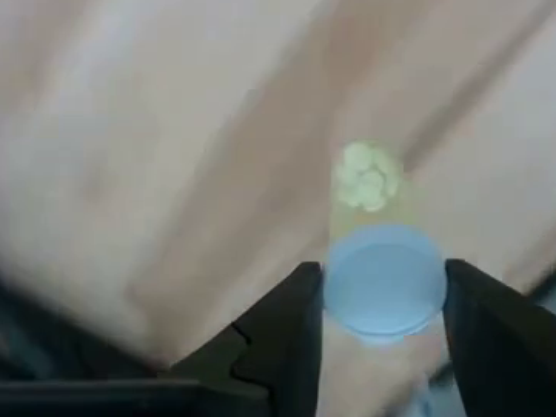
depth of the surface at x=168, y=133 - 11.7 inches.
direct distance the surface at x=396, y=82–the surface at x=231, y=122 - 3.9 inches.
estimated depth of the surface at x=231, y=122 - 11.6 inches.
less depth (the surface at x=396, y=82 vs the surface at x=213, y=353) - The surface at x=213, y=353.
estimated depth of the surface at x=88, y=263 - 13.2 inches.
